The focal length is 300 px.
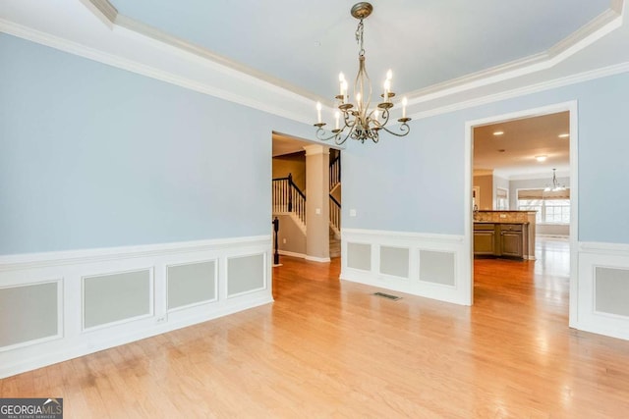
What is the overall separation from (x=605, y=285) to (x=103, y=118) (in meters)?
5.17

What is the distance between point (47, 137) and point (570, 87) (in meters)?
5.08

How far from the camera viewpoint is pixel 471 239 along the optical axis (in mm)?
3961

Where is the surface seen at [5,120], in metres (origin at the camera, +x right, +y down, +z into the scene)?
(-2.36, -0.68, 2.27)

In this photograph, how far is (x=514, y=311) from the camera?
12.2 ft

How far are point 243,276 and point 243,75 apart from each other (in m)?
2.41

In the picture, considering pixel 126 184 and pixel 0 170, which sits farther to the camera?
pixel 126 184

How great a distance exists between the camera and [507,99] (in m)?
3.67

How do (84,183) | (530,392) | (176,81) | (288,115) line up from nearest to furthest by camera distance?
(530,392), (84,183), (176,81), (288,115)

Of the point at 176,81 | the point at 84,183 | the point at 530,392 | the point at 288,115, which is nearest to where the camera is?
the point at 530,392

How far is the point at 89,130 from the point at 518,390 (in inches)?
158

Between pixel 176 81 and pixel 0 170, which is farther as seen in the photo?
pixel 176 81

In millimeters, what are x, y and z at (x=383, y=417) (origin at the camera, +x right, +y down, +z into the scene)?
(431, 1297, 1855)

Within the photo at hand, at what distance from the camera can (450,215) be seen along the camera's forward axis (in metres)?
4.14

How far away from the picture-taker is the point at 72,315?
8.41 feet

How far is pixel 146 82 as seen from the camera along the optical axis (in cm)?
300

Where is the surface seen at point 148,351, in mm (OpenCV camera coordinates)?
(-1495, 1287, 2691)

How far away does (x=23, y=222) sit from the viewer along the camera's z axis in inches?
92.2

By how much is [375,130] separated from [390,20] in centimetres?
87

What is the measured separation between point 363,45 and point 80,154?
8.99ft

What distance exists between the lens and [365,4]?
7.26 feet

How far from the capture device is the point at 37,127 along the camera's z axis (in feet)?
7.89
